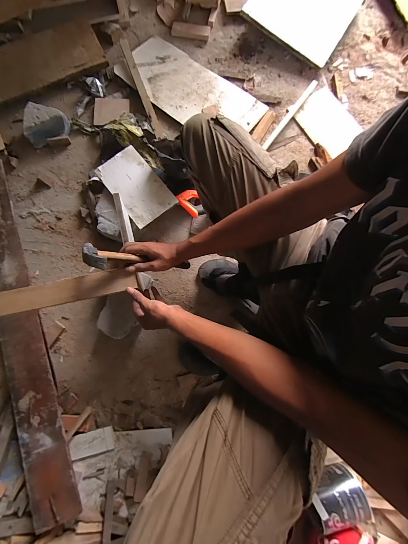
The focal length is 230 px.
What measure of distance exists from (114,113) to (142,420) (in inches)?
40.35

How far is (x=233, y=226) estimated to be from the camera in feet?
1.372

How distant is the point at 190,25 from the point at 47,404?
54.78 inches

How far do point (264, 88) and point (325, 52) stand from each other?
1.606 feet

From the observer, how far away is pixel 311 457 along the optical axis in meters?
0.319

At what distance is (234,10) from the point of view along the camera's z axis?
0.908 meters

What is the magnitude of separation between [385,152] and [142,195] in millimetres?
595

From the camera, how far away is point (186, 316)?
449 mm

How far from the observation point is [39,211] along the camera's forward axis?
0.720m

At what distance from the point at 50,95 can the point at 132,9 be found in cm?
51.6

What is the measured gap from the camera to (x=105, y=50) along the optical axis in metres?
0.821

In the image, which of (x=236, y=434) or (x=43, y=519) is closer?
(x=236, y=434)

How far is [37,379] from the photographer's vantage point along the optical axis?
60.0 centimetres

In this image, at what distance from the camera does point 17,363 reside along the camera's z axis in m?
0.603

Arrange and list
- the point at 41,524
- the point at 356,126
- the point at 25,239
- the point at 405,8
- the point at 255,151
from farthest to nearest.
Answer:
the point at 405,8
the point at 356,126
the point at 25,239
the point at 41,524
the point at 255,151

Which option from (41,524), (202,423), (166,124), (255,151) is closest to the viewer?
(202,423)

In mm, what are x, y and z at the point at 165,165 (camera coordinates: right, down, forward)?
(-116, -305, 633)

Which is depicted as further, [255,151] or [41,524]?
[41,524]

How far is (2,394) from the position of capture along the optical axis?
24.82 inches

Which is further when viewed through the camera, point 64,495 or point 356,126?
point 356,126

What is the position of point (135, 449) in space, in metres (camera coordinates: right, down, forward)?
(-0.200, 0.495, 0.644)

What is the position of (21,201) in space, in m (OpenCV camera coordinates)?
(-0.634, -0.245, 0.718)

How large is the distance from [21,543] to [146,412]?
0.422m
